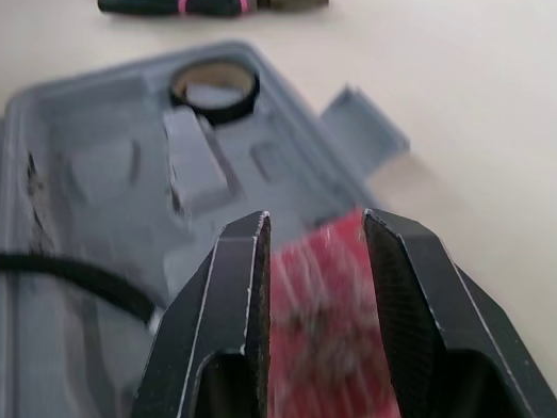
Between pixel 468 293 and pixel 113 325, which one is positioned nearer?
pixel 468 293

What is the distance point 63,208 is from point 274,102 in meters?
0.095

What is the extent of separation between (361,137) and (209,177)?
5.8 cm

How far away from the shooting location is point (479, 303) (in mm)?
63

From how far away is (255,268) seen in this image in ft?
0.231

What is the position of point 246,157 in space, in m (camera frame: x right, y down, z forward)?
(-0.013, -0.021, 0.168)

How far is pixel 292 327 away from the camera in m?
0.108

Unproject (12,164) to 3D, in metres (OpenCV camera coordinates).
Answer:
(-0.097, -0.016, 0.151)

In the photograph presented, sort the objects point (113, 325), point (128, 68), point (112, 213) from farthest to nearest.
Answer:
point (128, 68) > point (112, 213) > point (113, 325)

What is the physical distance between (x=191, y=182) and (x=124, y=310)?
50 mm

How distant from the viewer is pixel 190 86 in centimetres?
19.9

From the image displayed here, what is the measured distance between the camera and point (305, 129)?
169 millimetres

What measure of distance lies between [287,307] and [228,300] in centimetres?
4.9

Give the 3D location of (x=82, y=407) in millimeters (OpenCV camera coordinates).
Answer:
(-48, 48, 102)

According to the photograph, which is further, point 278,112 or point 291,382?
point 278,112

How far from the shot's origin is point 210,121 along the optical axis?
18.3 centimetres

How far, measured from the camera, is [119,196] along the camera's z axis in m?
0.159

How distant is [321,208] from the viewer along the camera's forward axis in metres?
0.148

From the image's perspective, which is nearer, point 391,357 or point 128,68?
point 391,357

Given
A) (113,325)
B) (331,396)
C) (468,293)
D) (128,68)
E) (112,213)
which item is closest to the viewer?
(468,293)

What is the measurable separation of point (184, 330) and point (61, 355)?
0.216ft

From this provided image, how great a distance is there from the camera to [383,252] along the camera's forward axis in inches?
3.20

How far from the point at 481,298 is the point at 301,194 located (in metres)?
0.094
